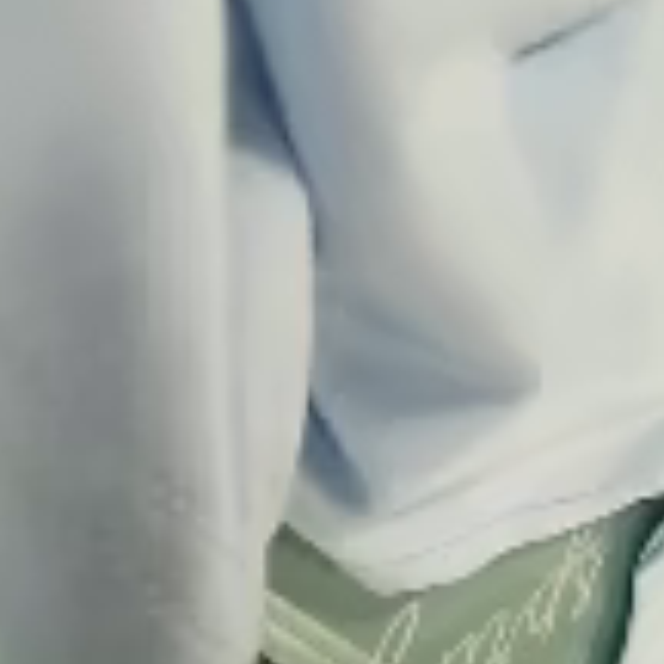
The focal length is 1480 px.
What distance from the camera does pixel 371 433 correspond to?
0.266m

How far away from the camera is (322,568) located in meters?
0.292

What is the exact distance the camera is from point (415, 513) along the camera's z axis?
288 mm

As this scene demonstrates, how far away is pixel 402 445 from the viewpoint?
270mm

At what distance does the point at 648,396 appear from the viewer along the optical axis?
32.1cm

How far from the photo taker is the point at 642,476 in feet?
1.101

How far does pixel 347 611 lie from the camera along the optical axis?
0.993 ft
